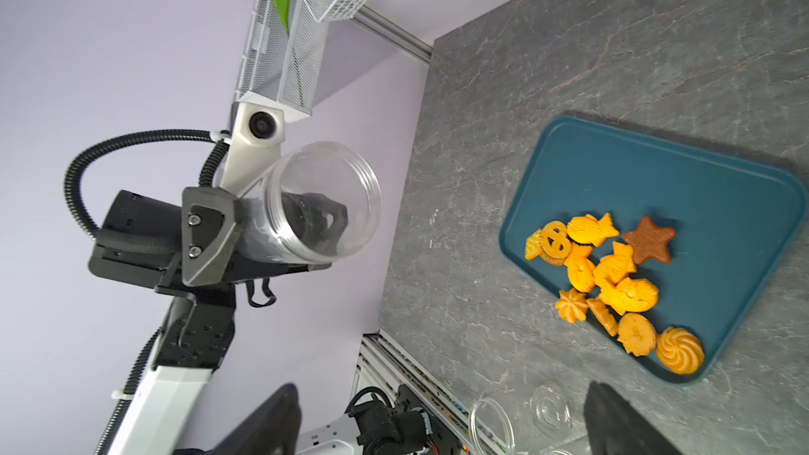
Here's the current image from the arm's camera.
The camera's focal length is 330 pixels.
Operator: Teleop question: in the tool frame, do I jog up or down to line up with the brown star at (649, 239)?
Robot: Down.
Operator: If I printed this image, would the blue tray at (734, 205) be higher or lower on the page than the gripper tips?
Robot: Higher.
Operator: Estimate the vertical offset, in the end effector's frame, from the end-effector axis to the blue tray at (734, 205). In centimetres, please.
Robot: Down: 4.6 centimetres.
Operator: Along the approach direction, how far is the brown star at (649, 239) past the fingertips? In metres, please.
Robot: 0.255 metres.
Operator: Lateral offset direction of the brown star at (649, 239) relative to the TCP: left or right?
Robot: Right.
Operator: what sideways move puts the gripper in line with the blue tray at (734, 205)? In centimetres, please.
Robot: Right: 28.7 centimetres.
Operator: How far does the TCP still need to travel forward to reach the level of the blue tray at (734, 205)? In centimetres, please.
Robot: 23.6 centimetres.
